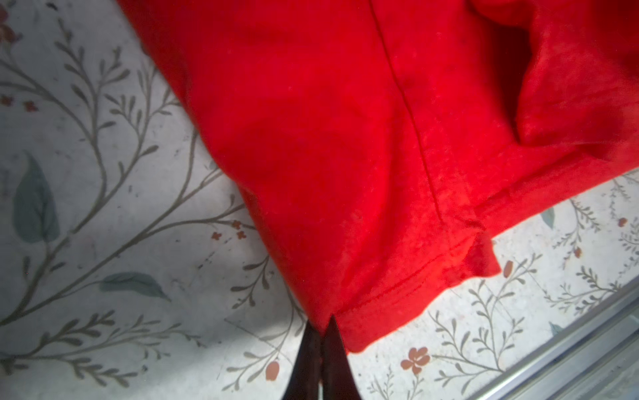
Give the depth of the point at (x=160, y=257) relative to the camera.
3.8 in
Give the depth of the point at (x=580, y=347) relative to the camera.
6.8 in
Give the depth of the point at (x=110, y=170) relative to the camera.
3.5 in
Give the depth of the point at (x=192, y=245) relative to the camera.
3.9 in
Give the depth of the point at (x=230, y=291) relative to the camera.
4.2 in
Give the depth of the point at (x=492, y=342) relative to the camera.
5.9 in
